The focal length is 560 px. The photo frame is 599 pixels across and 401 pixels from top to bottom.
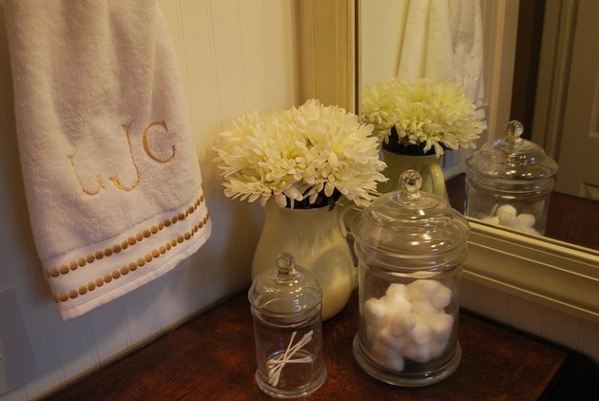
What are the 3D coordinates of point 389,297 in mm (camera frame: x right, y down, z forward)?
(126, 136, 780)

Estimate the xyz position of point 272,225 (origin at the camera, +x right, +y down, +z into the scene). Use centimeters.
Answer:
(-4, 4, 89)

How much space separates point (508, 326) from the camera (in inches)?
35.4

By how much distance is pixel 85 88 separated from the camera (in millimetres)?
631

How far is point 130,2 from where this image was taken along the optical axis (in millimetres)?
638

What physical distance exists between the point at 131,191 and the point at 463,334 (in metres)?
0.55

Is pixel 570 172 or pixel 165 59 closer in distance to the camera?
pixel 165 59

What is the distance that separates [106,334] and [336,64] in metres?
0.58

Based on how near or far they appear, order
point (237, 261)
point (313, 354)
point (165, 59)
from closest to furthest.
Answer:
point (165, 59)
point (313, 354)
point (237, 261)

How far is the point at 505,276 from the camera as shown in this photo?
858 mm

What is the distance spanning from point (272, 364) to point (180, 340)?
0.18 meters

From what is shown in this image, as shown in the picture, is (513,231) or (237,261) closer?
(513,231)

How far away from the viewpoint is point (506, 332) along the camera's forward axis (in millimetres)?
889

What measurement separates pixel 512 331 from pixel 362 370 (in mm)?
259

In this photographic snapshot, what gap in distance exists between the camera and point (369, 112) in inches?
38.8

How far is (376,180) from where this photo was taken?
84cm

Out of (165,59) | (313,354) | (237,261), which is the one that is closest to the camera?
(165,59)

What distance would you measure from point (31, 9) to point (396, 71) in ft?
1.96

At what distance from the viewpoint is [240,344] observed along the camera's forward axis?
0.89 meters

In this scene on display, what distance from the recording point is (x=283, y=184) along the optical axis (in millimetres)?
791

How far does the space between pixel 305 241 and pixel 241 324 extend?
19 cm

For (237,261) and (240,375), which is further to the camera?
(237,261)

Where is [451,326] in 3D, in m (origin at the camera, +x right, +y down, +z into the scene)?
(0.21, 0.18, 0.79)
